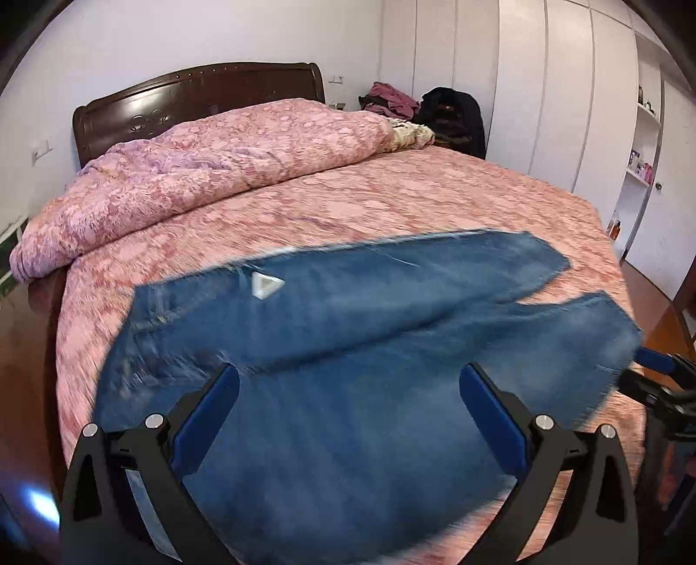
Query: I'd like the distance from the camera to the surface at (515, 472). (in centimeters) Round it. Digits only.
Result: 6
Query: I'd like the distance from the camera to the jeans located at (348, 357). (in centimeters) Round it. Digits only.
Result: 27
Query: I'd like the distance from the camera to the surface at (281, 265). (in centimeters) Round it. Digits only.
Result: 38
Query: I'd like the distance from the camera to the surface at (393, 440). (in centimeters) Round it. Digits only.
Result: 20
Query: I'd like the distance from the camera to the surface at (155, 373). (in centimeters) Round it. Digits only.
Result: 23
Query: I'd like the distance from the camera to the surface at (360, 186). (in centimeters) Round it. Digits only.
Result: 76
